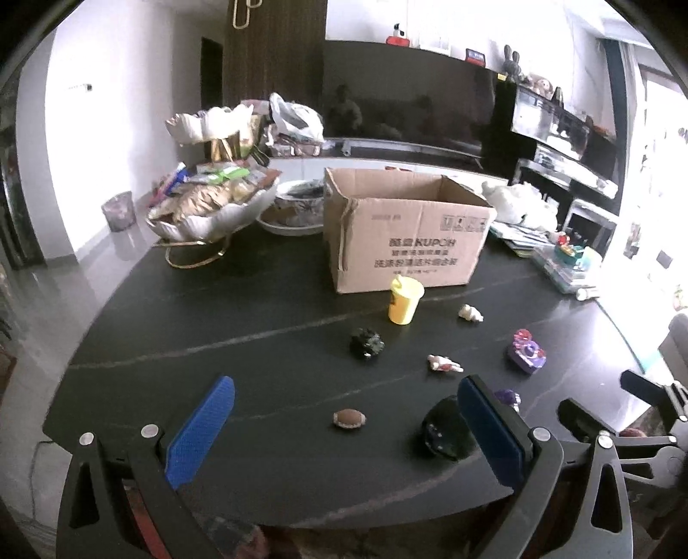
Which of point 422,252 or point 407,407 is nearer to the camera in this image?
point 407,407

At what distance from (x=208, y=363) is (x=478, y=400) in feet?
0.98

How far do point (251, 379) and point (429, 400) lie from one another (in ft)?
0.66

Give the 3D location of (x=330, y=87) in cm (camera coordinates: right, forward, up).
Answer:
(-9.1, 125.4, 130.6)

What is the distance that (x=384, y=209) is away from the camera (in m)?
0.31

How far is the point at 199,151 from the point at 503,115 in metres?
3.21

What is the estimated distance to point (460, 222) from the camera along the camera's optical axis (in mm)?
336

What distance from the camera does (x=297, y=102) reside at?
4.497ft

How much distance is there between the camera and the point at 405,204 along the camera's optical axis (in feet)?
1.01

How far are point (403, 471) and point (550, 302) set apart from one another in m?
0.43

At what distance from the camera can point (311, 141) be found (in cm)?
136.1

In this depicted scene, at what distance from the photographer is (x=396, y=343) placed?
33.0 cm

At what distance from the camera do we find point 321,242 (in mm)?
514

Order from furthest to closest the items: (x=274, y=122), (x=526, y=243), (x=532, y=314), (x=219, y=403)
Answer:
(x=274, y=122), (x=526, y=243), (x=532, y=314), (x=219, y=403)

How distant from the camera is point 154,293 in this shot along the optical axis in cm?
37.6

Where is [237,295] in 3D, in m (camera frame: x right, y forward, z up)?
(-0.165, 0.384, 0.005)

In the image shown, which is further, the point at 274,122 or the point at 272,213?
the point at 274,122
